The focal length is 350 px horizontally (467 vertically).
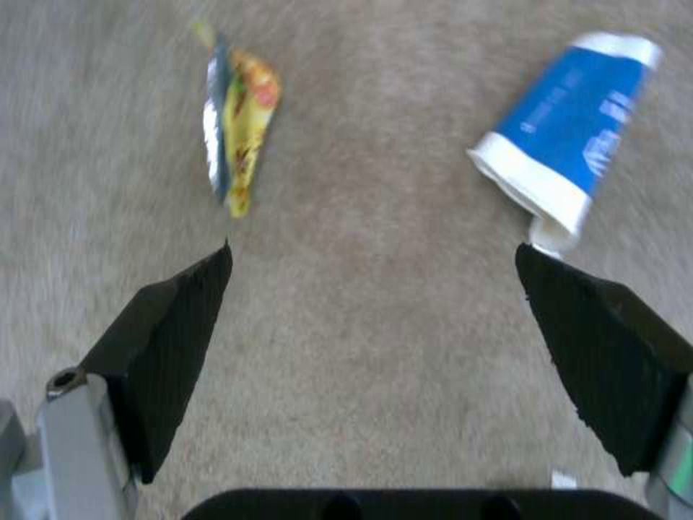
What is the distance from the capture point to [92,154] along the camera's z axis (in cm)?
25.1

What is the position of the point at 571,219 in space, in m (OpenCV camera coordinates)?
(0.155, -0.021, 0.238)

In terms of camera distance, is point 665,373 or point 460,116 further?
point 460,116

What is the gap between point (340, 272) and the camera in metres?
0.254

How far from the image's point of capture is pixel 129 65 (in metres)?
0.256

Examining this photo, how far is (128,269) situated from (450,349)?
0.233 meters

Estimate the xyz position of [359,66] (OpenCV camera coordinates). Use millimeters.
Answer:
(11, -110, 264)

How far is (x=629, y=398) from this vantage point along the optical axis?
78 millimetres

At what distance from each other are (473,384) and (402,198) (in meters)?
0.114

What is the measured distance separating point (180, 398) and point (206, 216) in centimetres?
18.0

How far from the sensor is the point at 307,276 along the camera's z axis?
0.829ft

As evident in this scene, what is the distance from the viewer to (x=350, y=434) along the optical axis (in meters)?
0.248

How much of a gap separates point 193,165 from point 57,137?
0.097 meters

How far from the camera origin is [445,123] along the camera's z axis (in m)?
0.264

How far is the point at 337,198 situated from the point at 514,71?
0.519 ft

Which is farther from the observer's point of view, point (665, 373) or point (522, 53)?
point (522, 53)

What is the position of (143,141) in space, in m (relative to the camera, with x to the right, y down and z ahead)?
(-0.146, -0.065, 0.253)

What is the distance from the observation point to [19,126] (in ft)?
0.819

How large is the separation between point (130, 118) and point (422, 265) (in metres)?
0.227

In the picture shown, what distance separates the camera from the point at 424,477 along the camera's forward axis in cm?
24.8

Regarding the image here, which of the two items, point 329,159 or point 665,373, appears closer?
point 665,373
